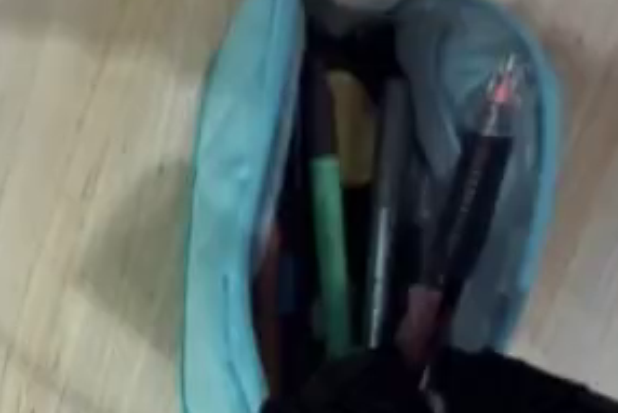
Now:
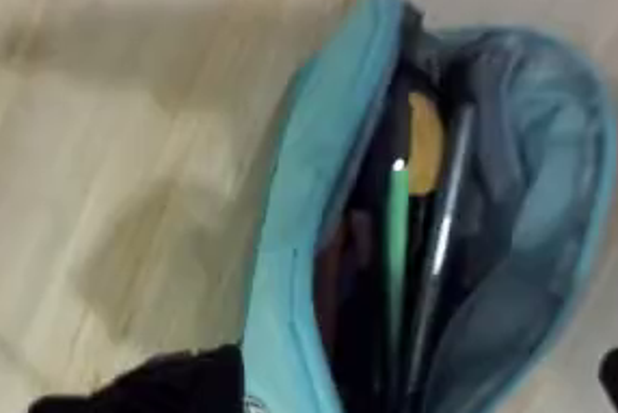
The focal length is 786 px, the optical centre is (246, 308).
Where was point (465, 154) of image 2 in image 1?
[401, 135]
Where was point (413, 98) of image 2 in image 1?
[333, 79]
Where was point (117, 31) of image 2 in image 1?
[6, 34]
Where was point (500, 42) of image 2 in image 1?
[420, 6]
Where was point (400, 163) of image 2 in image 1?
[326, 156]
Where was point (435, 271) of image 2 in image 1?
[378, 272]
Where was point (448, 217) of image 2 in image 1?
[385, 210]
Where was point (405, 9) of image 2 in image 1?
out of view
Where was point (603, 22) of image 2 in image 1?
out of view
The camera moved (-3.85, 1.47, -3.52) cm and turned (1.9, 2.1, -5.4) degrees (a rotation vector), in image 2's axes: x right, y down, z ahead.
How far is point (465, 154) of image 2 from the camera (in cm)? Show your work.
Match in image 1: (401, 135)
Lens distortion: small
With the camera's turn undone = (401, 135) rotated by (-1.9, -2.1, 5.4) degrees = (385, 177)
Shift in x = 385 - 465 = -80 px
Pixels from centre = 385 - 246 = 139 px
Depth = (focal length * move right - pixels from centre * move ahead) / shift = (786 * (-3.85) - 139 * (-3.52)) / (-80) = (-3026.1 - (-489.28)) / (-80) = -2536.82 / (-80) = 31.7 cm
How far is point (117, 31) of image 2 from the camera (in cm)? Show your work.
Match in image 1: (6, 34)
Lens distortion: small
With the camera's turn undone = (6, 34) rotated by (-1.9, -2.1, 5.4) degrees = (3, 37)
Shift in x = 3 - 117 = -114 px
Pixels from centre = 3 - 246 = -243 px
Depth = (focal length * move right - pixels from centre * move ahead) / shift = (786 * (-3.85) - (-243) * (-3.52)) / (-114) = (-3026.1 - 855.36) / (-114) = -3881.46 / (-114) = 34.0 cm
